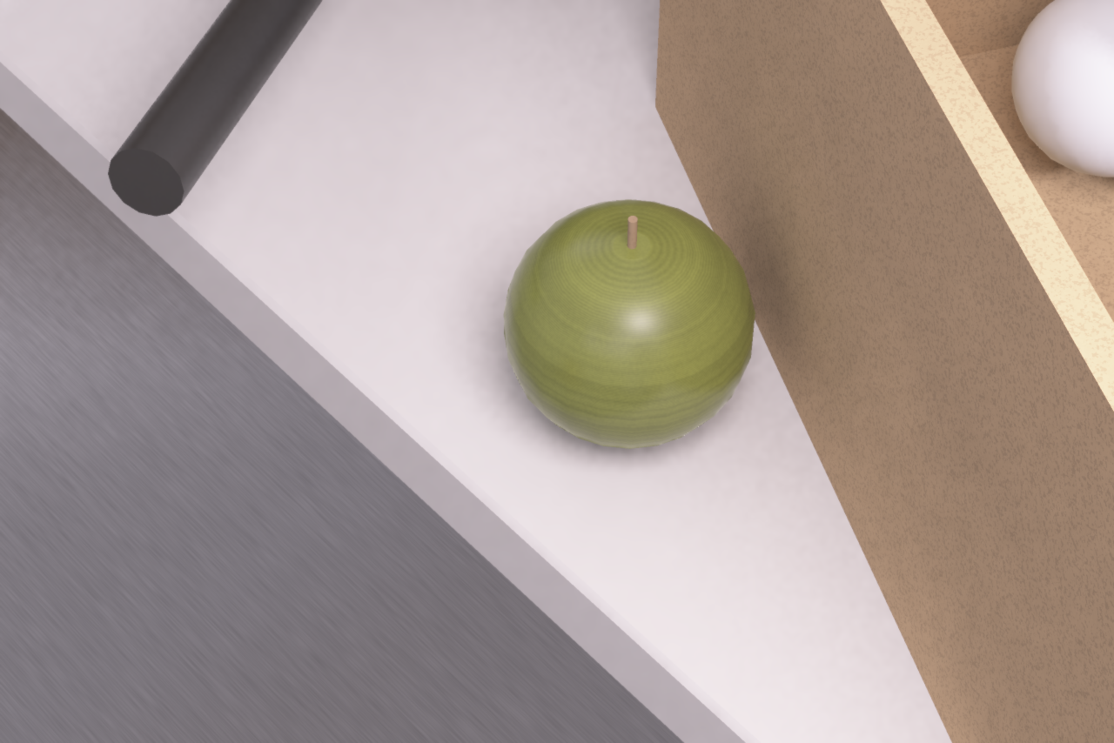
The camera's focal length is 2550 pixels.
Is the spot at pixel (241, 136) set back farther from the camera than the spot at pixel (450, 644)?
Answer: No
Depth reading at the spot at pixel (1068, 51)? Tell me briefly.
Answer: Maybe 0.722 meters.
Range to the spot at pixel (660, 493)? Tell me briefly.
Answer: About 0.699 meters.
